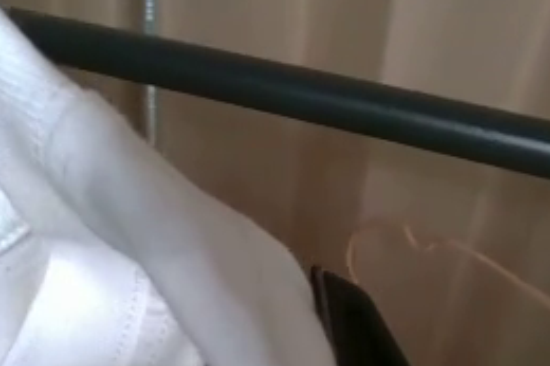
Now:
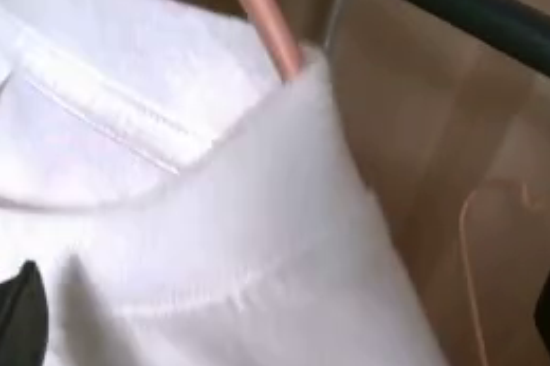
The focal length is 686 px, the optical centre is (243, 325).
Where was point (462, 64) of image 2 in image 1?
[296, 119]
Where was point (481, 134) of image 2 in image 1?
[338, 179]
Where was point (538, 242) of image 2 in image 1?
[428, 264]
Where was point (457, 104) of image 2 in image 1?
[306, 158]
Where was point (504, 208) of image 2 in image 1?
[385, 242]
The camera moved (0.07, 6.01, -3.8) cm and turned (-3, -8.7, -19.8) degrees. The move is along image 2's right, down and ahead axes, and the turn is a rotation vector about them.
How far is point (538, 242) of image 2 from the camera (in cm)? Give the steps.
Same point in image 1: (428, 264)
Lens distortion: small
Without the rotation = (428, 264) rotated by (3, 8.7, 19.8) degrees = (561, 313)
Disparity in y = 313 - 242 = 71 px
Pixels from centre = 313 - 325 = -12 px
Depth = (focal length * move down - pixels from centre * move ahead) / disparity = (686 * 6.01 - (-12) * (-3.8)) / 71 = (4122.86 - 45.6) / 71 = 4077.26 / 71 = 57.4 cm
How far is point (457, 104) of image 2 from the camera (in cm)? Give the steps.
Same point in image 1: (306, 158)
Lens distortion: small
Without the rotation = (306, 158) rotated by (3, 8.7, 19.8) degrees = (475, 165)
Disparity in y = 165 - 104 = 61 px
Pixels from centre = 165 - 325 = -160 px
Depth = (focal length * move down - pixels from centre * move ahead) / disparity = (686 * 6.01 - (-160) * (-3.8)) / 61 = (4122.86 - 608) / 61 = 3514.86 / 61 = 57.6 cm
